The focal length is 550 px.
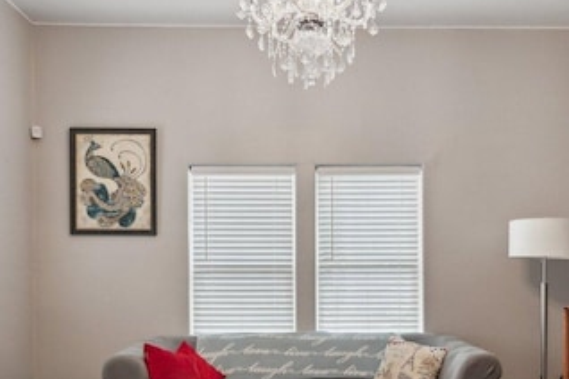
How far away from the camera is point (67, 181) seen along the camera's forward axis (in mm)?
4137

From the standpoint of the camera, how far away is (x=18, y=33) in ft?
13.3

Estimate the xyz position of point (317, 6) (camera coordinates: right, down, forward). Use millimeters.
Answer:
(141, -749, 2384)

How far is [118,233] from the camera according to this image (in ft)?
13.4

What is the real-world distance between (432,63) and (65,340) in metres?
3.42

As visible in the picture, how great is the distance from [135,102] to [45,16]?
0.85m

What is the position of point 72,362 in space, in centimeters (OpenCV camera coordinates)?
(-157, 128, 396)

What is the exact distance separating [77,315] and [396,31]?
3.18 metres

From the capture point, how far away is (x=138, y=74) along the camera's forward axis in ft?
13.9

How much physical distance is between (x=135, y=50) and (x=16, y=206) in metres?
1.42

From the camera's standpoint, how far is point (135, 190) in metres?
4.11

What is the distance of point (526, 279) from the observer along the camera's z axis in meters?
4.01

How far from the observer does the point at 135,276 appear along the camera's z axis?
4055 mm

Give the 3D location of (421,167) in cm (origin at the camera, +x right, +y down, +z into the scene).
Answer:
(103, -16, 414)

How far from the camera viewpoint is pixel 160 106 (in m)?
4.20

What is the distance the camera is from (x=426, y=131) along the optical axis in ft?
13.7

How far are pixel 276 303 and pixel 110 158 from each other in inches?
64.4

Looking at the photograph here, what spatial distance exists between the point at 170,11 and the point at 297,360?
8.48 feet
